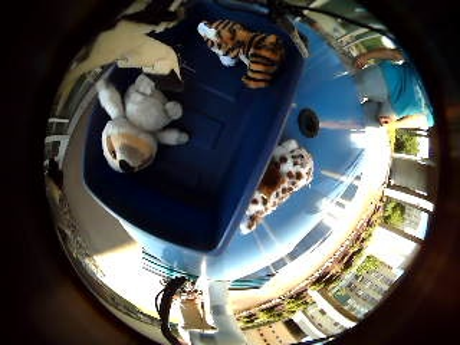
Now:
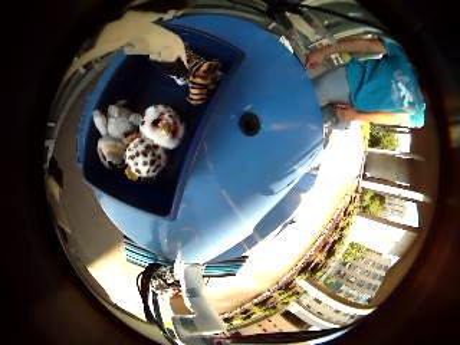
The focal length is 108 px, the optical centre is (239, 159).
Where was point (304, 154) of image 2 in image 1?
[352, 161]
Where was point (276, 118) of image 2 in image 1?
[331, 118]
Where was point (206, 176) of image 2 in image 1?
hidden
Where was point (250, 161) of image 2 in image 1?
hidden
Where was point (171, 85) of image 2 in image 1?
[213, 66]
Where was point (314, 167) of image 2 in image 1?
[356, 175]
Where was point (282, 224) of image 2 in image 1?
[321, 239]
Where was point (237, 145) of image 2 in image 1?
hidden
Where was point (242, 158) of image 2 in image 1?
hidden
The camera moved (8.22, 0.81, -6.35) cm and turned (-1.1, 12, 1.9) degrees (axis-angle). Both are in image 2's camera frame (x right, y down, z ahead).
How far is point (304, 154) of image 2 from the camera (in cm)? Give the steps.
Match in image 1: (352, 161)
Lens distortion: too large to triangulate
Depth ~ 46.1 cm
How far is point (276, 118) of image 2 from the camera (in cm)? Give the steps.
Match in image 1: (331, 118)
Lens distortion: too large to triangulate
Depth ~ 36.4 cm
